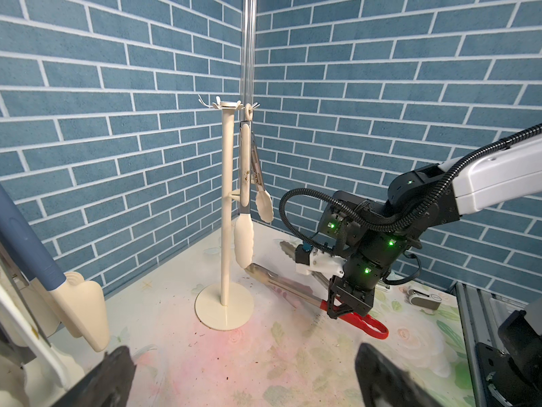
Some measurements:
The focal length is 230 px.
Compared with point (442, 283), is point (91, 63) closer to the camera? Yep.
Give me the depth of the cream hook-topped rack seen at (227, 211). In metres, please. I'd say 0.401 meters.
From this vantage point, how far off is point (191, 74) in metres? Its depth is about 0.602 meters.
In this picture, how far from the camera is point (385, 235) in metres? Estimated at 0.351 meters.
